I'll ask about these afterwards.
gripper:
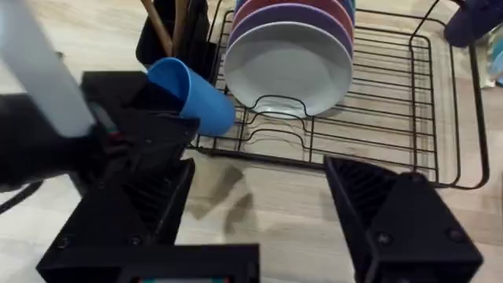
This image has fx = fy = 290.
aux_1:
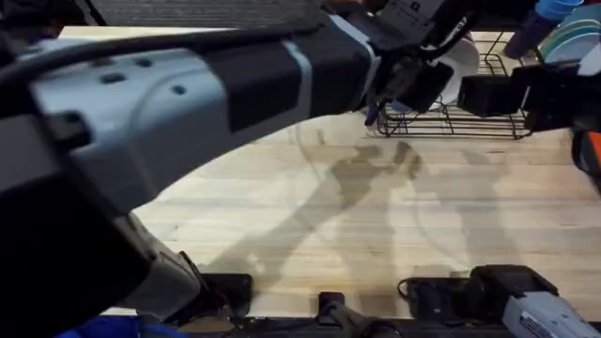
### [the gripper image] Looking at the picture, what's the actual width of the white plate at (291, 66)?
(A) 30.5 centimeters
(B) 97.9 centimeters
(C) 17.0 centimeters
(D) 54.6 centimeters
(C) 17.0 centimeters

